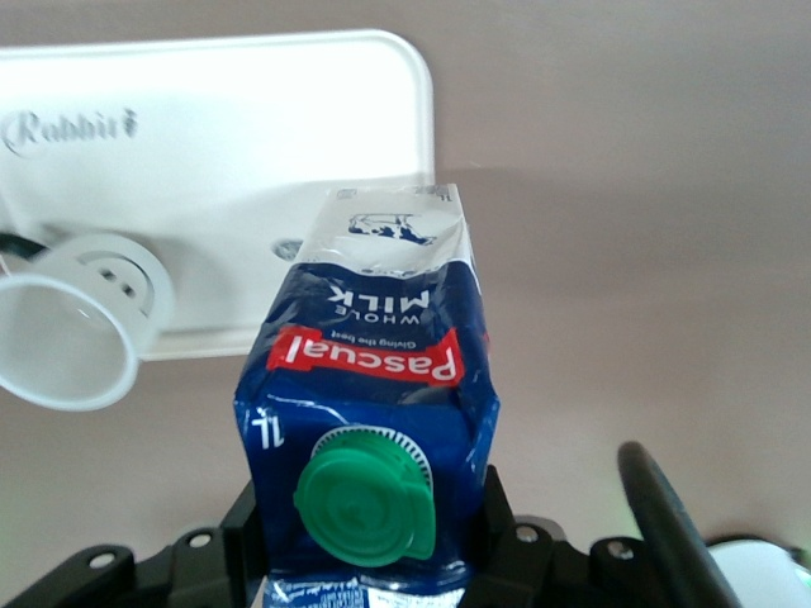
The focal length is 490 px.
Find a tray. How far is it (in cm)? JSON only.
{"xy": [204, 151], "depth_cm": 32.6}
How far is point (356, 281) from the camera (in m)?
0.175
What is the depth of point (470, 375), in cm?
13.0
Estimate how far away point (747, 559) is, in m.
0.554
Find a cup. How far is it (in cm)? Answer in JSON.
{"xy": [71, 342], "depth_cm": 33.7}
